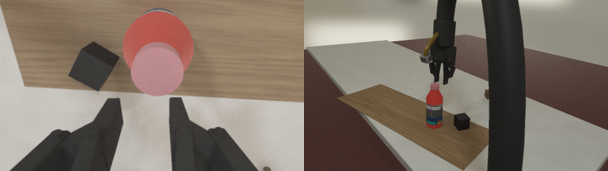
Q1. Do you think the bottle seen at x=158, y=57 or the cube seen at x=93, y=66 is closer to the camera?
A1. The bottle.

Q2. Do you think the point at x=74, y=18 or the point at x=29, y=74 is closer to the camera?
A2. The point at x=74, y=18.

Q3. Do you think the point at x=141, y=117 or the point at x=64, y=4 is closer to the camera?
A3. The point at x=64, y=4.

Q4. Do you think the point at x=215, y=84 or the point at x=183, y=63 is closer to the camera?
A4. The point at x=183, y=63.

